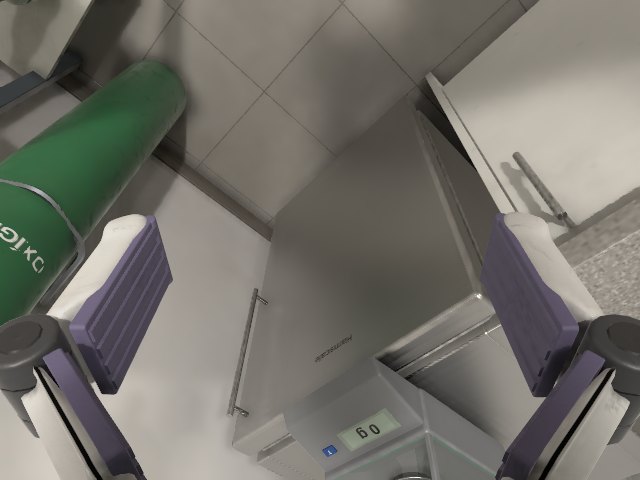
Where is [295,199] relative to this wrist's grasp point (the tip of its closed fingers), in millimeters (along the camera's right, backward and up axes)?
(-78, -1270, 128)

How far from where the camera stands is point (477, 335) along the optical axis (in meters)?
0.636

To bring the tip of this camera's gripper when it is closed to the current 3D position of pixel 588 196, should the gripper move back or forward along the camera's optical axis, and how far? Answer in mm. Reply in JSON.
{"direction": "forward", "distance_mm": 438}

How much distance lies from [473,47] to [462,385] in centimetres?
91.7

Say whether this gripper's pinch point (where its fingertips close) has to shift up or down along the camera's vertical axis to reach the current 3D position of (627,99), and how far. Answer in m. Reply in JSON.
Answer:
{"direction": "up", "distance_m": 0.196}

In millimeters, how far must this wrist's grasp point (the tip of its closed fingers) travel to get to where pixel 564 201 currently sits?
567

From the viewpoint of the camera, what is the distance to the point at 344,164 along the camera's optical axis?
49.69 inches

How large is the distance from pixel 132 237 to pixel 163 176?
1278mm

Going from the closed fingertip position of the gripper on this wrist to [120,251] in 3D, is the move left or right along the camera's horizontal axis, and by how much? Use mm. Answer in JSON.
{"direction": "left", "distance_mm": 52}

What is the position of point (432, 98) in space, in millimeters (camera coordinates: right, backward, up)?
(321, -1287, 404)

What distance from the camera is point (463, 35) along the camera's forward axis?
118.8 centimetres

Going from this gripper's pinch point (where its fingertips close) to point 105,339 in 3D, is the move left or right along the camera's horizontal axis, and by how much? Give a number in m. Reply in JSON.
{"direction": "left", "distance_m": 0.050}

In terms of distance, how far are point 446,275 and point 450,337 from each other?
0.089 metres

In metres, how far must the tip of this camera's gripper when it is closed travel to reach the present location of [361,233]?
0.808

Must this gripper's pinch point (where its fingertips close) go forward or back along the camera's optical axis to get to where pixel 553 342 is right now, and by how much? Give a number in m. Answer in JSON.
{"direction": "back", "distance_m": 0.041}

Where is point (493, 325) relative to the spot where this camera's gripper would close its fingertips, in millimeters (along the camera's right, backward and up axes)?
(239, -489, -117)

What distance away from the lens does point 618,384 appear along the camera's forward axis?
0.086m

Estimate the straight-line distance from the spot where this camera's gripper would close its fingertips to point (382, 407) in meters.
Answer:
0.571

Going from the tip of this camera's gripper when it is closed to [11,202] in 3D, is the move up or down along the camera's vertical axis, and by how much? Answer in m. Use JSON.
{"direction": "up", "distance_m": 0.056}

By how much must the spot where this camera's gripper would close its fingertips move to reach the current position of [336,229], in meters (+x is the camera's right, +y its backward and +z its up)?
(0.037, -0.908, 0.026)
